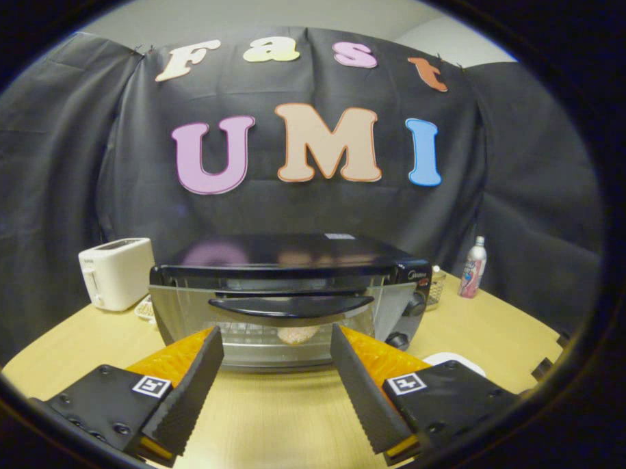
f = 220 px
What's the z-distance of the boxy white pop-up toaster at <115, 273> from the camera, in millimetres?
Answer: ~329 millimetres
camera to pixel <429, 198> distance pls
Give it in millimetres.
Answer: ~779 millimetres
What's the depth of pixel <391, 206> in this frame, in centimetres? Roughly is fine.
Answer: ~76 centimetres
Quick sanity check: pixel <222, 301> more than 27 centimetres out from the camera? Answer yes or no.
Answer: no
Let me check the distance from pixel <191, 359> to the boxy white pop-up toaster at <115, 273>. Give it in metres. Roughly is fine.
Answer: ~0.43 metres
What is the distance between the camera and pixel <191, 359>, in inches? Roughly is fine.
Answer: ~3 inches
